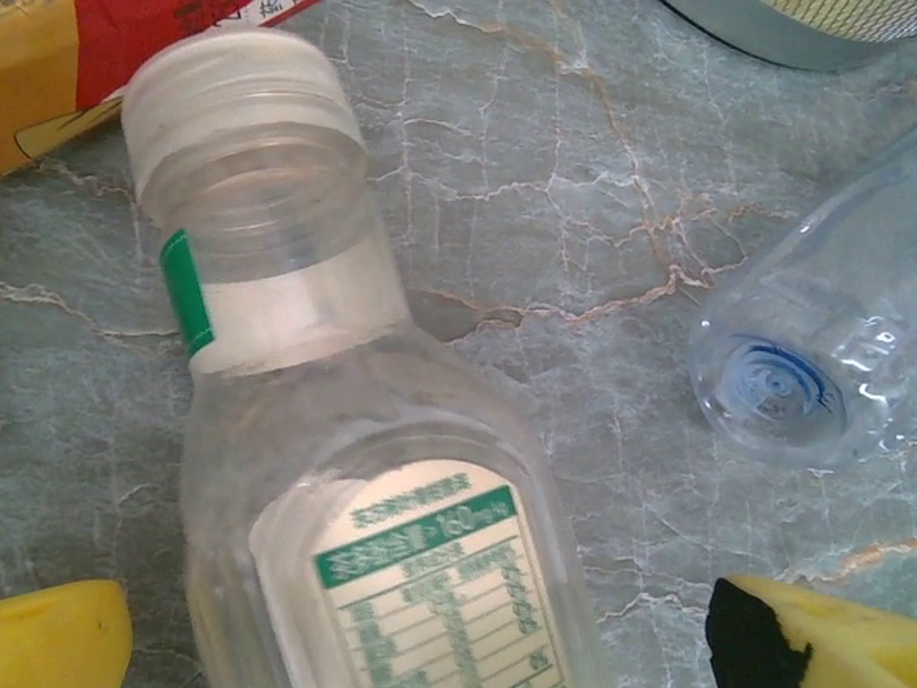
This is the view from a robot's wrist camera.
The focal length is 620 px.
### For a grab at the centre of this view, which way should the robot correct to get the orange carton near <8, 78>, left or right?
Left.

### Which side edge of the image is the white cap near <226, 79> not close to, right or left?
Right.

